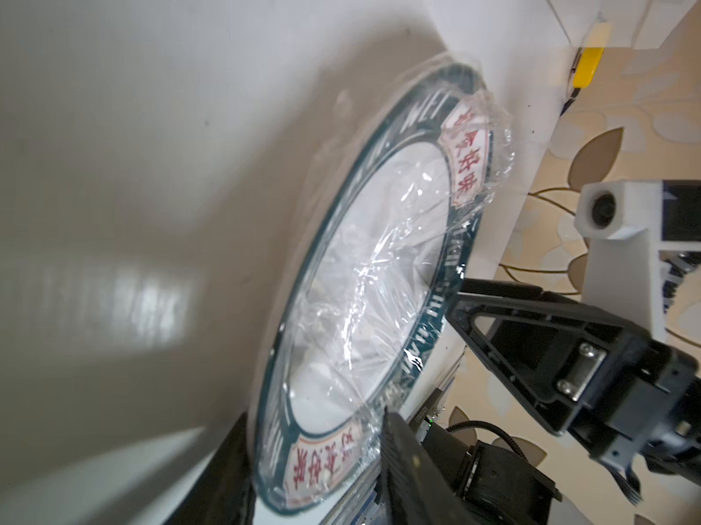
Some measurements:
Check whether the distance from the camera to the spot at (x=459, y=481) is below 47 cm.
A) Yes B) No
-> A) Yes
What's the additional depth of the spot at (x=583, y=158) compared with the spot at (x=188, y=472)?
A) 49.8 cm B) 100.9 cm
-> A) 49.8 cm
Is the camera more than 5 cm away from the spot at (x=239, y=501)?
A) Yes B) No
-> A) Yes
Tell me: the spot at (x=517, y=390) or the spot at (x=136, y=369), which is nearer the camera?
A) the spot at (x=136, y=369) B) the spot at (x=517, y=390)
-> A) the spot at (x=136, y=369)
Estimate the real-world distance between the spot at (x=583, y=158) and the spot at (x=517, y=390).
A) 56.6 cm B) 96.5 cm C) 33.2 cm
-> A) 56.6 cm
Checking: how far is the spot at (x=83, y=490) from my camera right now?
A) 12.2 cm B) 5.7 cm C) 26.0 cm
-> B) 5.7 cm
Measure how far the spot at (x=239, y=501) and the spot at (x=83, y=490) are from each other.
A) 2.1 cm B) 5.6 cm C) 3.4 cm D) 9.0 cm
-> C) 3.4 cm
Give an estimate of the distance between the spot at (x=188, y=472) and the spot at (x=136, y=369).
A) 6.4 cm B) 13.7 cm C) 4.3 cm D) 9.3 cm
-> C) 4.3 cm
